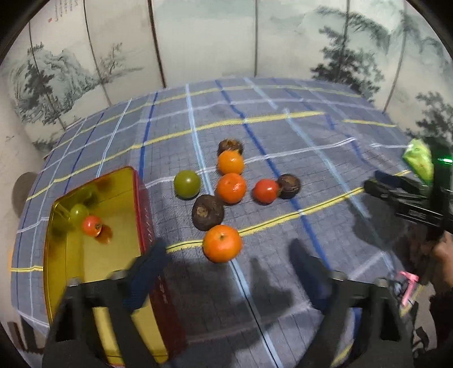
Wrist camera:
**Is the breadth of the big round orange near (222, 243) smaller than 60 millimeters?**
Yes

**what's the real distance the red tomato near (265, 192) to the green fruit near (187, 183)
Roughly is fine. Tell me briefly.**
They're about 96 millimeters apart.

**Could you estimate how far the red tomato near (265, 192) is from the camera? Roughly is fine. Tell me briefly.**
I'd estimate 208 millimeters.

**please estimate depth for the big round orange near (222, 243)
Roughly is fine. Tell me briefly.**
Approximately 165 millimeters.

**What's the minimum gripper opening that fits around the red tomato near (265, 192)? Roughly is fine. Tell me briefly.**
Somewhere near 31 millimeters.

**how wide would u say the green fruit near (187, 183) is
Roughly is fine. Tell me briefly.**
roughly 35 millimeters

